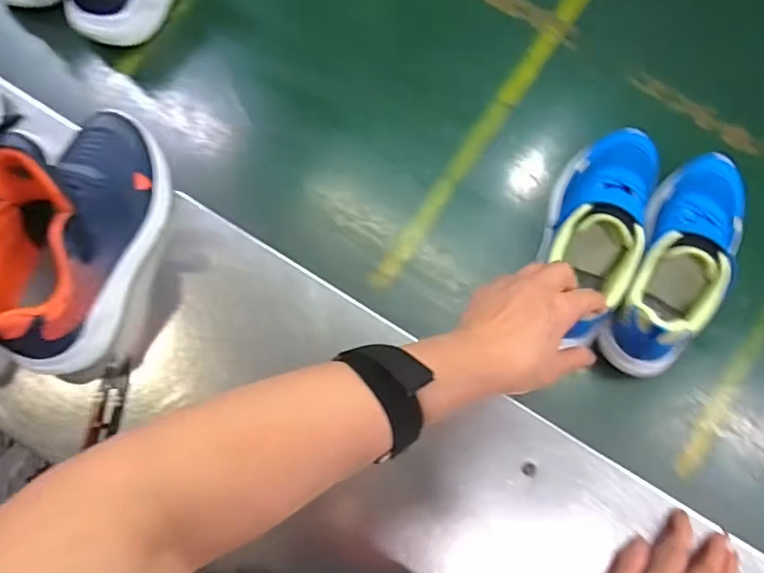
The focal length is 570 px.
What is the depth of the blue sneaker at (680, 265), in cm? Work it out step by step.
Edges: (725, 155), (638, 378)
Physical span parallel to the image plane ≈ 22.7 cm
Span in the image = √((725 - 638)² + (378 - 155)²) = 239 px
Distance from the camera = focal length × physical span / span in the image = 570 × 22.7 / 239 = 54.1 cm
